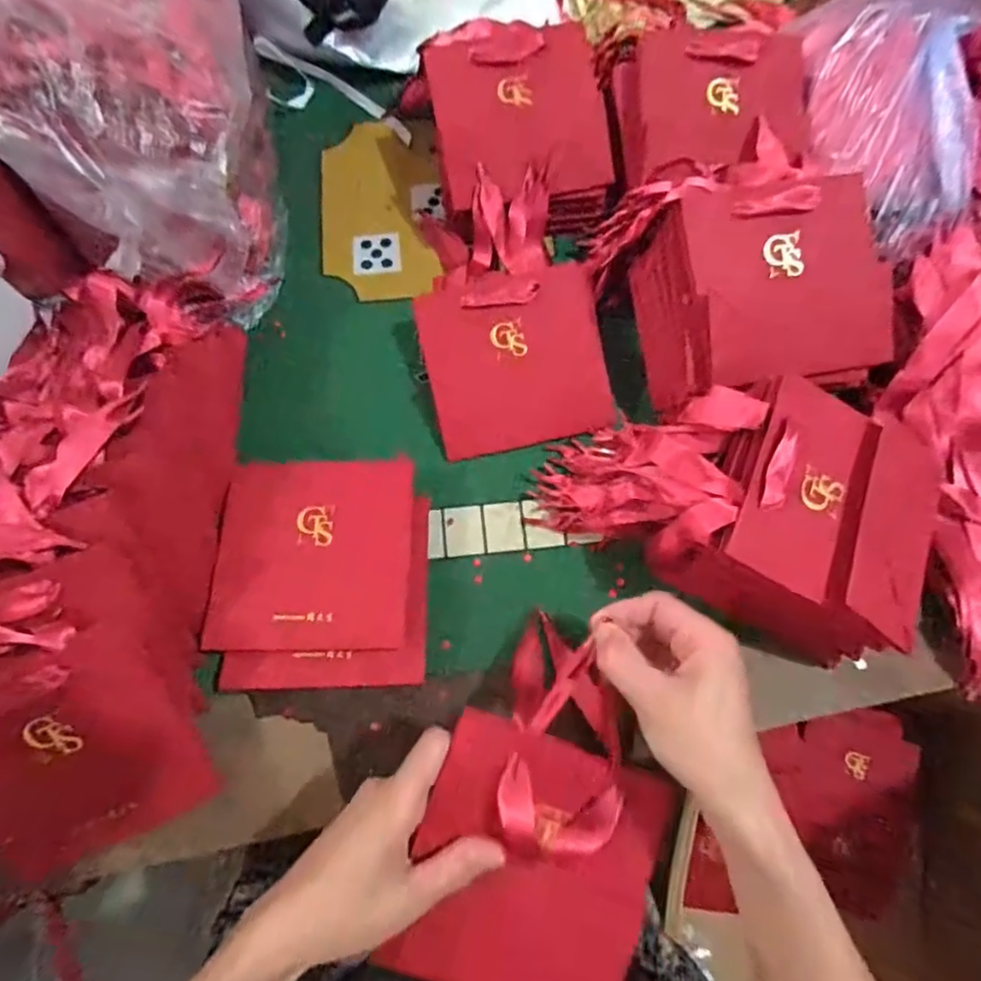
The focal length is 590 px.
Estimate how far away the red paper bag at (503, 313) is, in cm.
49.9
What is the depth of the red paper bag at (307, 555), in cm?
43.2
